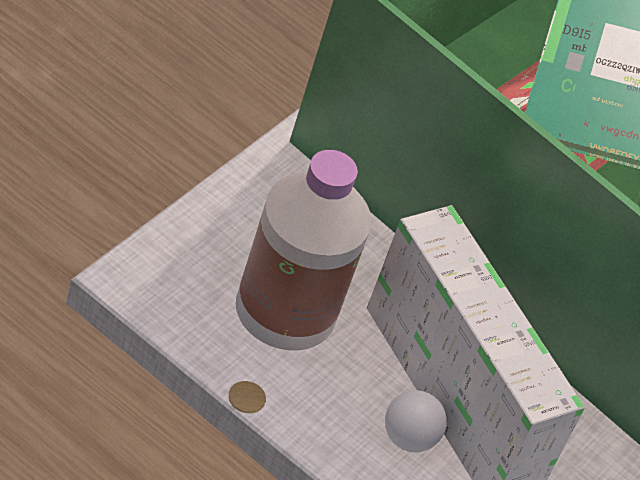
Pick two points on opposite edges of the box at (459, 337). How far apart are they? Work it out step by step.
Real span ~ 18.3 cm
Endpoints: (393, 237), (549, 474)
Apparent span = sqrt((549 - 393)**2 + (474 - 237)**2) = 284 px
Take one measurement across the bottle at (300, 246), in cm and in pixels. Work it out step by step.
Real span ~ 6.7 cm
Endpoints: (256, 232), (356, 265)
Apparent span = sqrt((356 - 256)**2 + (265 - 232)**2) = 105 px
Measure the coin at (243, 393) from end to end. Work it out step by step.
Real span ~ 2.4 cm
Endpoints: (234, 384), (259, 409)
Apparent span = sqrt((259 - 234)**2 + (409 - 384)**2) = 35 px
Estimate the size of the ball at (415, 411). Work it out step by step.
Real span ~ 3.9 cm
Endpoints: (415, 390), (415, 451)
Apparent span = 451 - 390 = 61 px
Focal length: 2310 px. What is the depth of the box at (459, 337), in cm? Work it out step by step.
Depth = focal length * real span / apparent span = 2310 * 18.3 / 284 = 148.8 cm
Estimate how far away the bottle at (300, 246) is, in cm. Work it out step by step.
Depth = focal length * real span / apparent span = 2310 * 6.7 / 105 = 147.4 cm
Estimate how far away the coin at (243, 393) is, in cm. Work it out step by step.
Depth = focal length * real span / apparent span = 2310 * 2.4 / 35 = 158.4 cm
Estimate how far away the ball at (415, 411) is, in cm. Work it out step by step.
Depth = focal length * real span / apparent span = 2310 * 3.9 / 61 = 147.7 cm
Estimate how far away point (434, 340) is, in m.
1.489
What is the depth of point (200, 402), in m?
1.502
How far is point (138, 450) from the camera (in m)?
2.501
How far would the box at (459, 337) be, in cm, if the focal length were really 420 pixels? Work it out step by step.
Depth = focal length * real span / apparent span = 420 * 18.3 / 284 = 27.1 cm
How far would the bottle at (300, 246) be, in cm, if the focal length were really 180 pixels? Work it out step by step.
Depth = focal length * real span / apparent span = 180 * 6.7 / 105 = 11.5 cm
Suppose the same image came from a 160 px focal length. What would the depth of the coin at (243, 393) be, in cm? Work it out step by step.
Depth = focal length * real span / apparent span = 160 * 2.4 / 35 = 11.0 cm
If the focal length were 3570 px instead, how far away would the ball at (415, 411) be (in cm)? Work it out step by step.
Depth = focal length * real span / apparent span = 3570 * 3.9 / 61 = 228.2 cm
